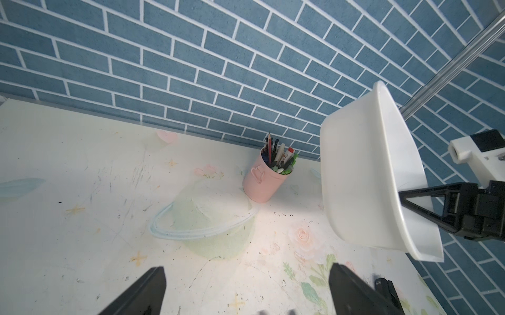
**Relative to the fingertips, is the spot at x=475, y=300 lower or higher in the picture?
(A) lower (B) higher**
(A) lower

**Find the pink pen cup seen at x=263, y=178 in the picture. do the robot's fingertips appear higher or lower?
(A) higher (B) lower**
(B) lower

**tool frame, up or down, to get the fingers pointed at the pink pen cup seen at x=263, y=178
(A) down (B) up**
(A) down

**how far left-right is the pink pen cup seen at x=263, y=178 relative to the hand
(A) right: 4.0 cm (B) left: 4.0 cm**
(A) right: 4.0 cm

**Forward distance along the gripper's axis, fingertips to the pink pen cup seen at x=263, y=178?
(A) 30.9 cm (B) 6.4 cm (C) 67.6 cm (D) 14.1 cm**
(A) 30.9 cm

